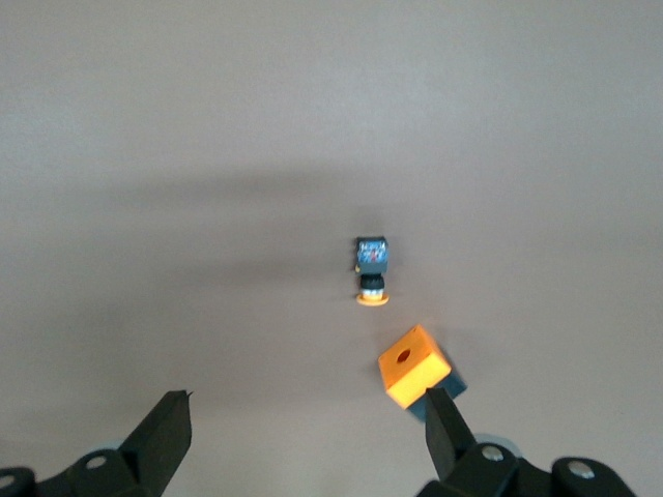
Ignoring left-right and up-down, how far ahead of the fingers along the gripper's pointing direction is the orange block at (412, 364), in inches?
11.2 in.
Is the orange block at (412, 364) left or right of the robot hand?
Right.
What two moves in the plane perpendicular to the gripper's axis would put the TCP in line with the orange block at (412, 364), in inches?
Right by 4.1 in and down by 4.2 in.
